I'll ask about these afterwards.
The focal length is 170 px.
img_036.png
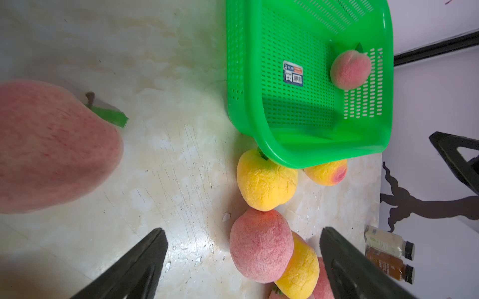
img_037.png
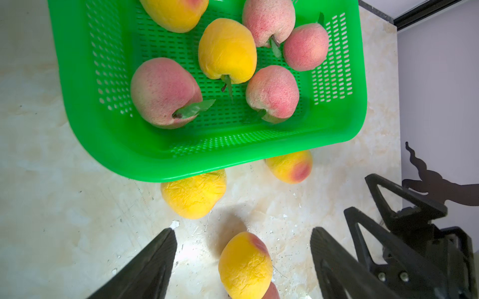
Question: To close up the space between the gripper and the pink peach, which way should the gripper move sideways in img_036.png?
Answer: left

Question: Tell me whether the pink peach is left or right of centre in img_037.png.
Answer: left

